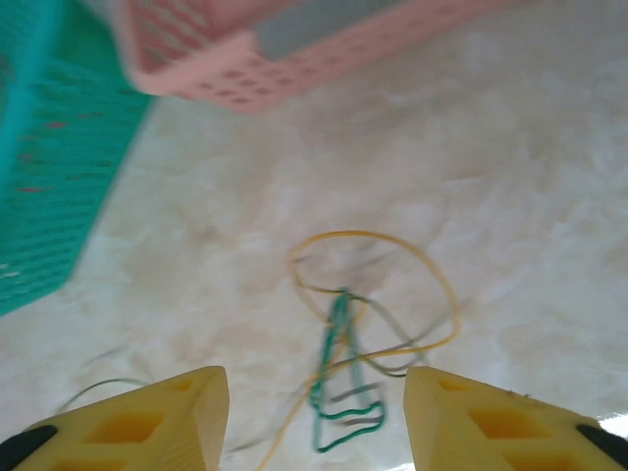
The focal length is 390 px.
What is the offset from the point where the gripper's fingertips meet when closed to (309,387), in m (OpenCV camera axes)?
(-0.004, 0.056, 0.145)

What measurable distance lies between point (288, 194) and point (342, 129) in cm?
5.1

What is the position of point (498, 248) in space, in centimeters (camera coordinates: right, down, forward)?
(9.6, 0.5, 19.9)

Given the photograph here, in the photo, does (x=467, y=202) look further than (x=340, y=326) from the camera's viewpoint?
No

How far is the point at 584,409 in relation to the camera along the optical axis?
18.7cm

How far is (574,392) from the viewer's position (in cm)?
18.8

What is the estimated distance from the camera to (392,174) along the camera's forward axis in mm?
218

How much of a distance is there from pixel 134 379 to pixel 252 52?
250 millimetres

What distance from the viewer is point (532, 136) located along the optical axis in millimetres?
193

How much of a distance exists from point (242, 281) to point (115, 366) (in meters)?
0.14

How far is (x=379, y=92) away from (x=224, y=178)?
0.11 meters

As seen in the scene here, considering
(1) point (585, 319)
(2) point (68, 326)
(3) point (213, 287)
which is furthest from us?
(2) point (68, 326)

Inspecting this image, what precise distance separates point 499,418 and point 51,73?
228 mm

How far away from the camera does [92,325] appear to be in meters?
0.30

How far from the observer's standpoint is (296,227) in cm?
24.0

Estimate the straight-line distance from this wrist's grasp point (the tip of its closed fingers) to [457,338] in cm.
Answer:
13.8

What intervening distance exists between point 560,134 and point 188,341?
25.7cm

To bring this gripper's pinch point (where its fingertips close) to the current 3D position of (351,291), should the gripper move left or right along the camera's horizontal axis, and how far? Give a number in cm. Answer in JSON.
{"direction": "right", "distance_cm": 2.1}

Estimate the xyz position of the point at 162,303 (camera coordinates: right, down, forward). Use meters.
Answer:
(-0.110, 0.046, 0.278)

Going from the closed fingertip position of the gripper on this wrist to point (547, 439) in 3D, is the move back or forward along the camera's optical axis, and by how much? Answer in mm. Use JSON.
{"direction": "back", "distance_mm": 33}

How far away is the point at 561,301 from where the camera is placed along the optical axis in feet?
0.62

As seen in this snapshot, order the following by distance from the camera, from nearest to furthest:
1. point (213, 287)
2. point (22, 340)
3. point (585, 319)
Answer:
point (585, 319)
point (213, 287)
point (22, 340)

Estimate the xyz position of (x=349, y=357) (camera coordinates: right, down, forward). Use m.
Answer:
(0.021, 0.070, 0.229)

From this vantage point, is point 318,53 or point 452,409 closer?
point 452,409

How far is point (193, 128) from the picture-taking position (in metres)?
0.27

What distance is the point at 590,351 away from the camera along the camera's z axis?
186 mm

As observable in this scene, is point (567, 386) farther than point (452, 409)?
Yes
